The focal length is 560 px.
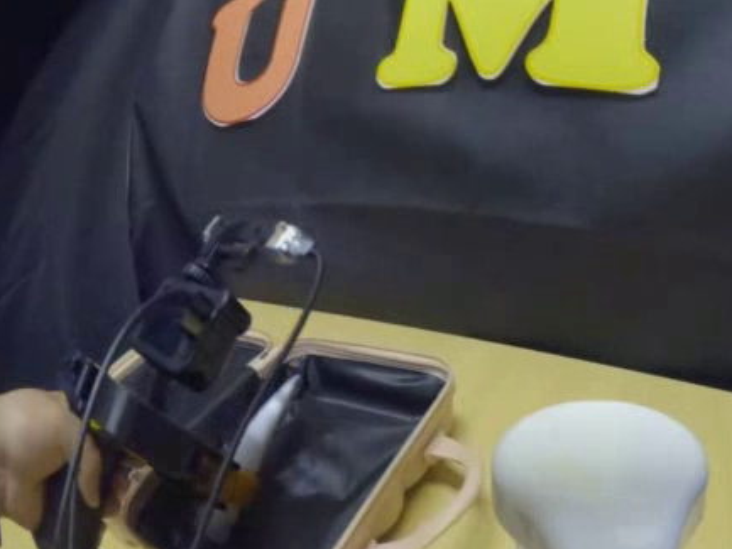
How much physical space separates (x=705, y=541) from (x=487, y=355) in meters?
0.41

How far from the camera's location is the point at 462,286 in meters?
0.78

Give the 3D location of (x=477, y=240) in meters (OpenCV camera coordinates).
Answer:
(0.148, -0.053, 0.749)

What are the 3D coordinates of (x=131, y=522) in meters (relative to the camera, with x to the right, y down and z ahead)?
(-0.217, 0.201, 0.398)

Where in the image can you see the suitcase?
(384, 539)

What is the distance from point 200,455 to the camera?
0.34 metres

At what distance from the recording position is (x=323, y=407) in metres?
0.60

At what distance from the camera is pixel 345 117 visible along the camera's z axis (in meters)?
0.80

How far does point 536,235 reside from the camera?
70.6 centimetres

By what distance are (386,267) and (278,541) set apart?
0.51 m

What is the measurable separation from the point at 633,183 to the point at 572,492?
0.64 metres

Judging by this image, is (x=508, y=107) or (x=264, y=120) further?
(x=264, y=120)

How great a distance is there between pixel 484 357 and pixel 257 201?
18.98 inches

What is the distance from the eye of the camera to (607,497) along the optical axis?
76 mm

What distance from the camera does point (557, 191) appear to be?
675 mm

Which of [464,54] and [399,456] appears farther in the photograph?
[464,54]

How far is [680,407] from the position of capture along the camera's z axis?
0.57m

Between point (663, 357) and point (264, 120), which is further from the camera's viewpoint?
point (264, 120)
